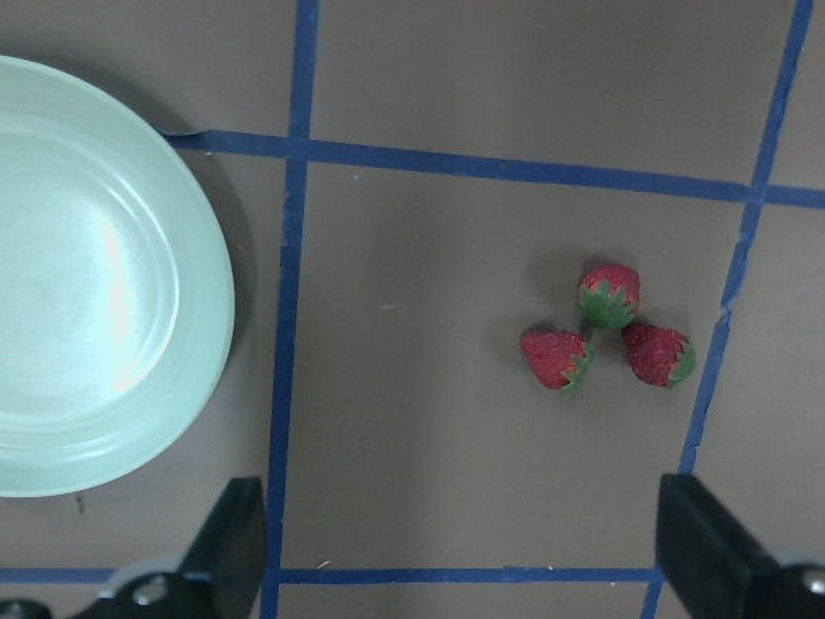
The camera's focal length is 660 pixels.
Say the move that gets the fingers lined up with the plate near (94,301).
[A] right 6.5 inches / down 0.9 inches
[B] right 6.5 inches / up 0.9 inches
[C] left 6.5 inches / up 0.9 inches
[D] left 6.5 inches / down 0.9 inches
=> [C]
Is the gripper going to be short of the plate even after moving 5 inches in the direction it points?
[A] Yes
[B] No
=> [A]
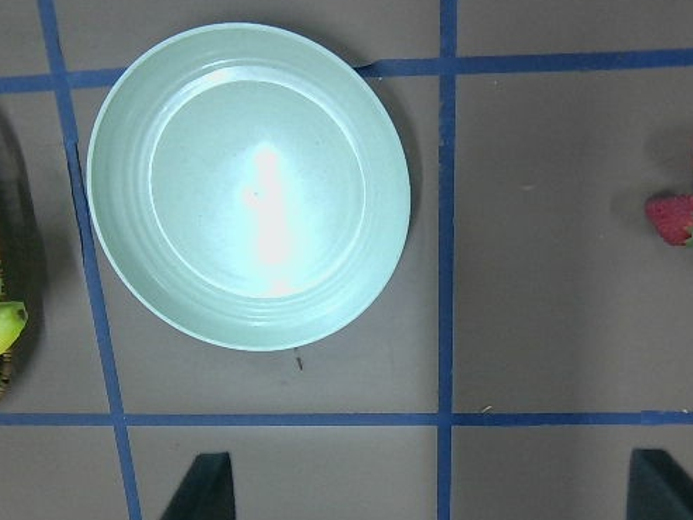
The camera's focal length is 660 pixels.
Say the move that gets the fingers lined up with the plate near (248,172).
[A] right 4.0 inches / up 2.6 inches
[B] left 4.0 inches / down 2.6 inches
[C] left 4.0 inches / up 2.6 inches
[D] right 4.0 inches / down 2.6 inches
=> [C]
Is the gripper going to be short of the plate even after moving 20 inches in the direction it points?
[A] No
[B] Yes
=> [A]
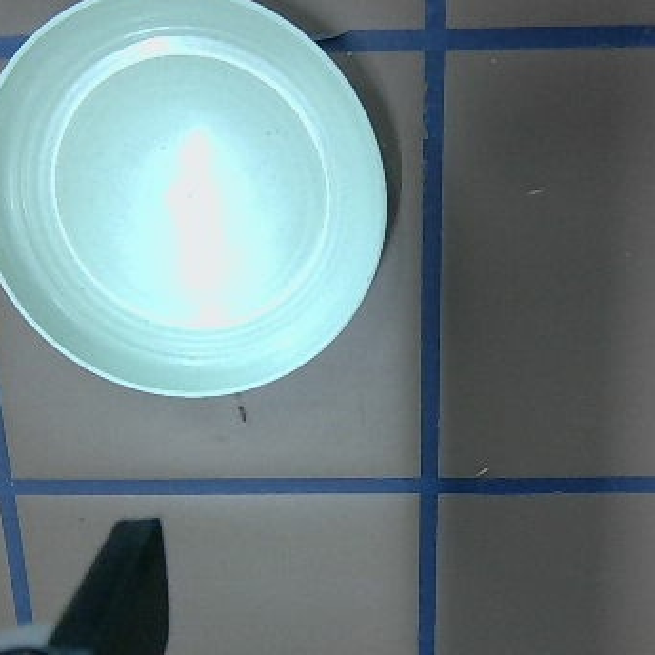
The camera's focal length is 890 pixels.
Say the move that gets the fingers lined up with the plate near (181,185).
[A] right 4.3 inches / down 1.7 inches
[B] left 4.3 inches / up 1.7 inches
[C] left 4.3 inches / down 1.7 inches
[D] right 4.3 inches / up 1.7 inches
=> [B]
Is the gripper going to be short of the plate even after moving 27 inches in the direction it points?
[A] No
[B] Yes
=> [A]
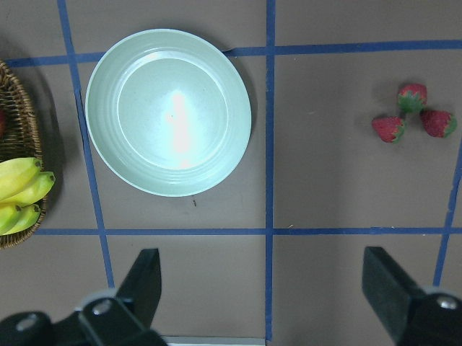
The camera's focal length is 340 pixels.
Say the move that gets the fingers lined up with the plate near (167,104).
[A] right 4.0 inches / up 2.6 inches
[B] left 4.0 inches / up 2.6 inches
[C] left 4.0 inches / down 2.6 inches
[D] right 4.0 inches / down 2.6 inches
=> [B]
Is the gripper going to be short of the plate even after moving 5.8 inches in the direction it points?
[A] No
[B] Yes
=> [B]
